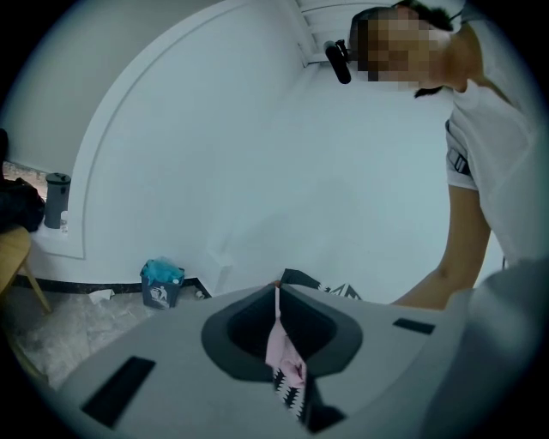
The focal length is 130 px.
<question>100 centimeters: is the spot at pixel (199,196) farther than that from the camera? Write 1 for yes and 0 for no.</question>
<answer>0</answer>
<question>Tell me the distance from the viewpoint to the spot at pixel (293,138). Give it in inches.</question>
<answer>The spot at pixel (293,138) sits about 35.4 inches away.</answer>
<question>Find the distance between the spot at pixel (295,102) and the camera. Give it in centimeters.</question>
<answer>About 93.1 centimeters.</answer>
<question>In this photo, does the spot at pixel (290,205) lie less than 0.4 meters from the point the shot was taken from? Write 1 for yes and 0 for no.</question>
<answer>0</answer>
